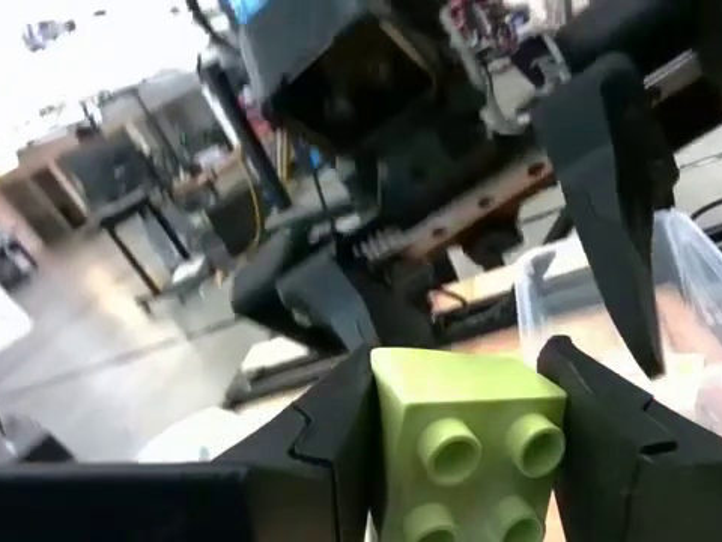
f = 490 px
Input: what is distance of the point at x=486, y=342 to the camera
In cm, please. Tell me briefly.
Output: Seen from the camera, the point at x=486, y=342 lies at a depth of 71.0 cm.
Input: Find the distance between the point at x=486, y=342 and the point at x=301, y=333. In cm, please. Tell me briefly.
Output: Going straight from the point at x=486, y=342 to the point at x=301, y=333 covers 54.8 cm.
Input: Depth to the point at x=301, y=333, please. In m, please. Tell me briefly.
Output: The point at x=301, y=333 has a depth from the camera of 0.211 m.
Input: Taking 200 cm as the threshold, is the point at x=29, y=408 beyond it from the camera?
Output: Yes
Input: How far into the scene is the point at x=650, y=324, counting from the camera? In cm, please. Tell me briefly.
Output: The point at x=650, y=324 sits 11.3 cm from the camera.
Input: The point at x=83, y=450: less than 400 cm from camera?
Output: Yes
